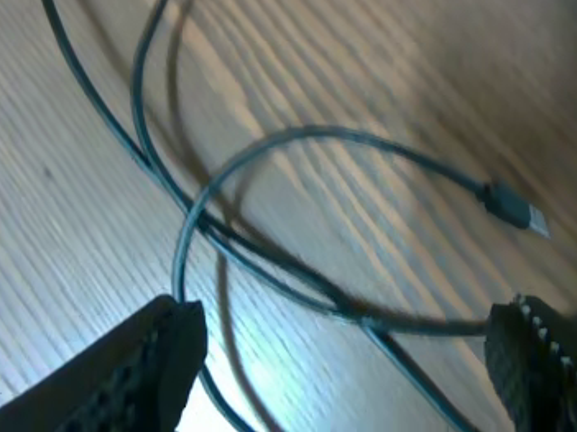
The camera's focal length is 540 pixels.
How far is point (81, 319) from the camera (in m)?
0.223
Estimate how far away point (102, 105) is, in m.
0.237
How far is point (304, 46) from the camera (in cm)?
24.0
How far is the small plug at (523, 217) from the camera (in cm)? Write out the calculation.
Physical span ≈ 3.4 cm
Opposite edges: (484, 189), (550, 237)
Apparent span = √((550 − 484)² + (237 − 189)²) = 82 px
Depth = focal length × physical span ÷ apparent span = 540 × 3.4 ÷ 82 = 22.4 cm
